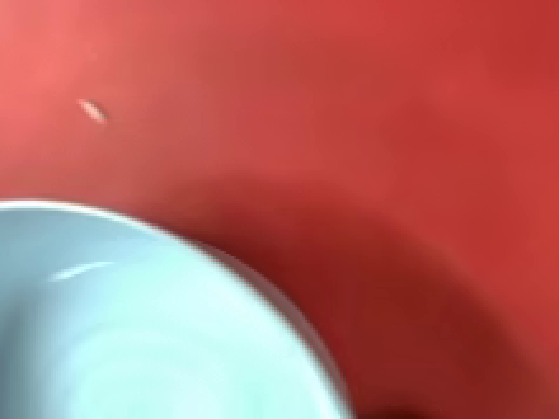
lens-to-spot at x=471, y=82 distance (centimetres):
16.9
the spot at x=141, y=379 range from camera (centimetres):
18.7
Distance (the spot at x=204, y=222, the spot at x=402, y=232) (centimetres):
4.4
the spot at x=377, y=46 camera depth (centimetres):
17.2
